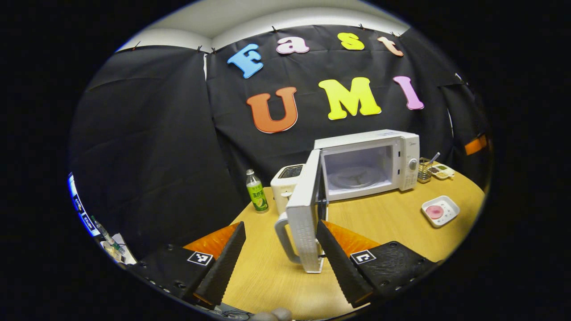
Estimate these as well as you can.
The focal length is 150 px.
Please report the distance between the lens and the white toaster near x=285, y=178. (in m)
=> Maybe 0.468 m.
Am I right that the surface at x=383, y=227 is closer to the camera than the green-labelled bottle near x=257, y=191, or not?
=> Yes
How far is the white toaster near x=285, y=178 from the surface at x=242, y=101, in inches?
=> Around 24.4 in, point to point.
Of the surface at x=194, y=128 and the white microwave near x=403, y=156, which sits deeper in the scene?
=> The surface at x=194, y=128.
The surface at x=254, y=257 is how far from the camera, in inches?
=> The camera is 11.9 in from the surface at x=254, y=257.
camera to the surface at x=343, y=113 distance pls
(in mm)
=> 723 mm.
